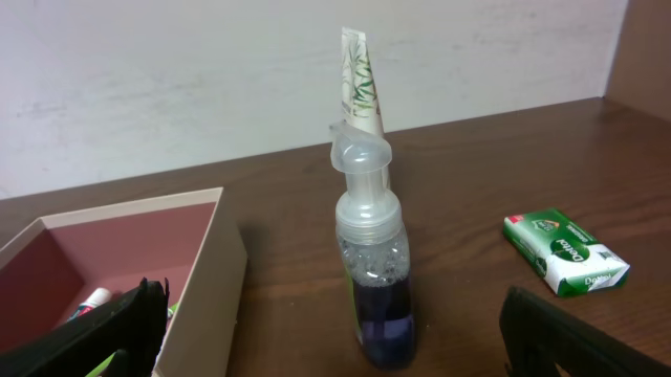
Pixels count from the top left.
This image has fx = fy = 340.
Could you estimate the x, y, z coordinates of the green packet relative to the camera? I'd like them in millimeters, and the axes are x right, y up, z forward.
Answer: (199, -64, 272)
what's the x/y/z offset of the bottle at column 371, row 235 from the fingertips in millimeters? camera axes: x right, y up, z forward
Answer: (23, 7, 99)
